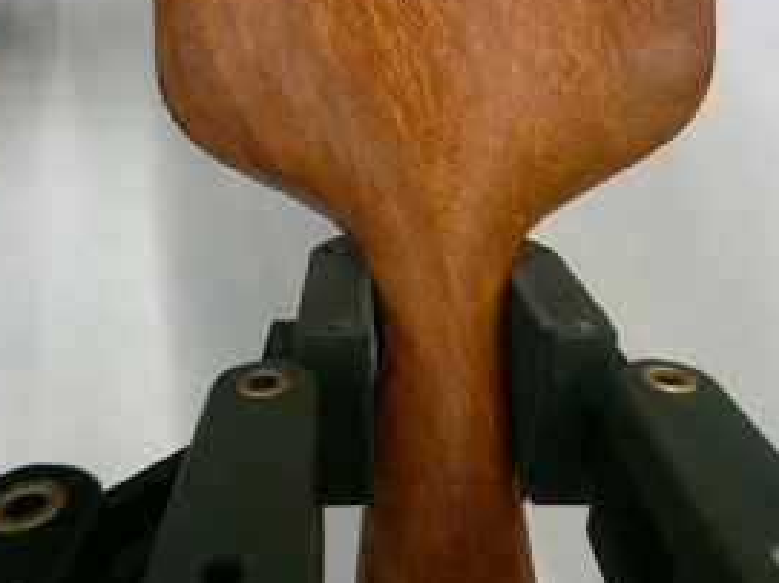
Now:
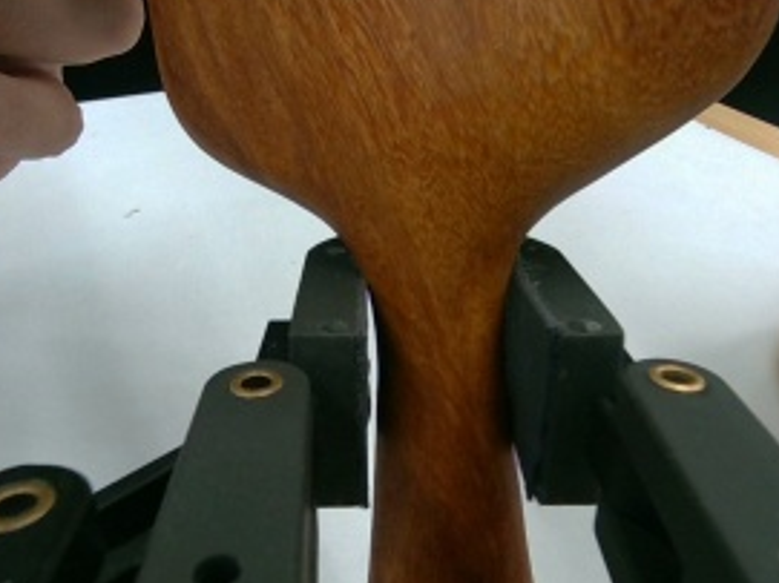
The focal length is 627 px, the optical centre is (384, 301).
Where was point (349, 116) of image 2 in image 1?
moved
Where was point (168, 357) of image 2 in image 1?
[182, 348]
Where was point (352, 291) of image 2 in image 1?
on the gripper
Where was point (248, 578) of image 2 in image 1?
on the gripper
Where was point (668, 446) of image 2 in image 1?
on the gripper
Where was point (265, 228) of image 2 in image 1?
hidden
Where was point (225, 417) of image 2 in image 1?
on the gripper
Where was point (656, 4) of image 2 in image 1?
moved
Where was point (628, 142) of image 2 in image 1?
on the gripper
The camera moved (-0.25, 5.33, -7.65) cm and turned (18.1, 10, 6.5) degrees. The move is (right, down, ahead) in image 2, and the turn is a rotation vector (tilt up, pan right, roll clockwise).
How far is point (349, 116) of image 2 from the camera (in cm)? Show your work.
Match in image 1: it moved, so can't triangulate
Depth by eye ≈ 8.5 cm
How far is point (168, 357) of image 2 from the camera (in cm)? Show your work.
Match in image 1: (182, 348)
Lens distortion: small
Corrected for the turn = (182, 348) rotated by (-18.1, -10, -6.5) degrees = (47, 607)
Disparity in y = 607 − 357 = 250 px
Pixels from centre = 607 − 301 = 306 px
Depth = (focal length × move down − pixels from centre × move ahead) / disparity = (627 × 5.33 − 306 × (-7.65)) / 250 = (3341.91 − (-2340.9)) / 250 = 5682.81 / 250 = 22.7 cm
